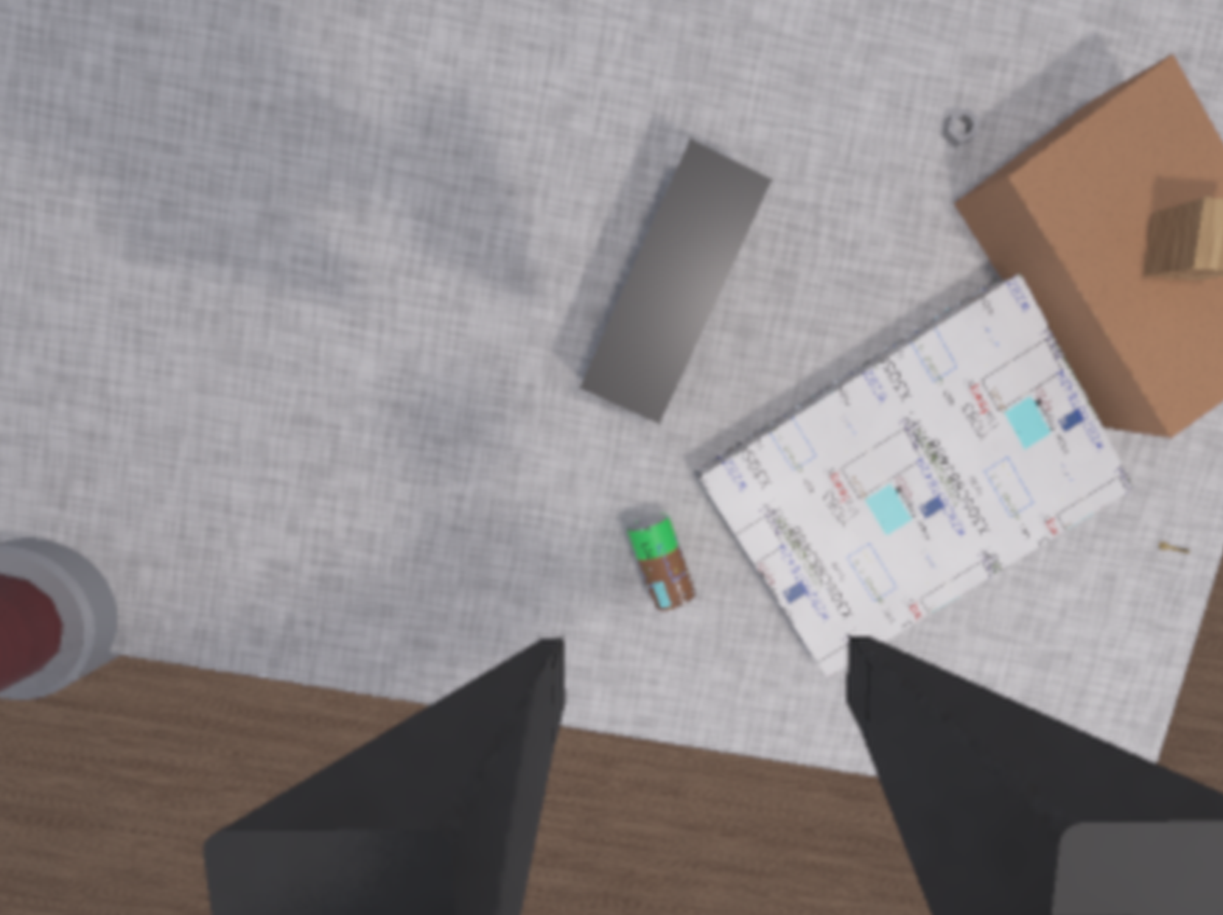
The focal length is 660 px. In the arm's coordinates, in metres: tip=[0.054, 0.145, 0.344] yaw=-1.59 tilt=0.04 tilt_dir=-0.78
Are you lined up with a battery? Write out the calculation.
Battery: at (661, 563)
Going straight down, the gripper lands at: (665, 476)
Error right in the image: about -0.002 m
Error up in the image: about -0.045 m
Image right, in the arm's axes = (cos(yaw), sin(yaw)) = (cos(-1.59), sin(-1.59)) = (-0.019, -1.000)
Image up, in the arm's axes = (-sin(yaw), cos(yaw)) = (1.000, -0.019)
Move = error right * image right + error up * image up = -0.002 * (-0.019, -1.000) + (-0.045) * (1.000, -0.019) = (-0.045, 0.003) m
Target = tip + move = (0.054, 0.145) + (-0.045, 0.003) = (0.009, 0.148) m
Length of the move = sqrt((-0.045)^2 + 0.003^2) = 0.045 m
Lined up (within 0.02 m)? 0.045 >= 0.02, so no
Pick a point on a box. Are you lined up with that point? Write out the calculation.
Box: at (1101, 253)
Going straight down, the gripper lands at: (665, 476)
Error right in the image: about 0.214 m
Error up in the image: about 0.120 m
Image right, in the arm's axes = (cos(yaw), sin(yaw)) = (cos(-1.59), sin(-1.59)) = (-0.019, -1.000)
Image up, in the arm's axes = (-sin(yaw), cos(yaw)) = (1.000, -0.019)
Move = error right * image right + error up * image up = 0.214 * (-0.019, -1.000) + 0.120 * (1.000, -0.019) = (0.116, -0.216) m
Target = tip + move = (0.054, 0.145) + (0.116, -0.216) = (0.170, -0.071) m
Length of the move = sqrt(0.116^2 + (-0.216)^2) = 0.245 m
Lined up (within 0.02 m)? 0.245 >= 0.02, so no
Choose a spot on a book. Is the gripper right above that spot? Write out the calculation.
Book: at (919, 474)
Going straight down, the gripper lands at: (665, 476)
Error right in the image: about 0.142 m
Error up in the image: about 0.005 m
Image right, in the arm's axes = (cos(yaw), sin(yaw)) = (cos(-1.59), sin(-1.59)) = (-0.019, -1.000)
Image up, in the arm's axes = (-sin(yaw), cos(yaw)) = (1.000, -0.019)
Move = error right * image right + error up * image up = 0.142 * (-0.019, -1.000) + 0.005 * (1.000, -0.019) = (0.002, -0.142) m
Target = tip + move = (0.054, 0.145) + (0.002, -0.142) = (0.056, 0.003) m
Length of the move = sqrt(0.002^2 + (-0.142)^2) = 0.142 m
Lined up (within 0.02 m)? 0.142 >= 0.02, so no
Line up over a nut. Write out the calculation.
Nut: at (969, 127)
Going straight down, the gripper lands at: (665, 476)
Error right in the image: about 0.170 m
Error up in the image: about 0.195 m
Image right, in the arm's axes = (cos(yaw), sin(yaw)) = (cos(-1.59), sin(-1.59)) = (-0.019, -1.000)
Image up, in the arm's axes = (-sin(yaw), cos(yaw)) = (1.000, -0.019)
Move = error right * image right + error up * image up = 0.170 * (-0.019, -1.000) + 0.195 * (1.000, -0.019) = (0.192, -0.174) m
Target = tip + move = (0.054, 0.145) + (0.192, -0.174) = (0.246, -0.029) m
Length of the move = sqrt(0.192^2 + (-0.174)^2) = 0.259 m
Lined up to begin with (within 0.02 m)? 0.259 >= 0.02, so no
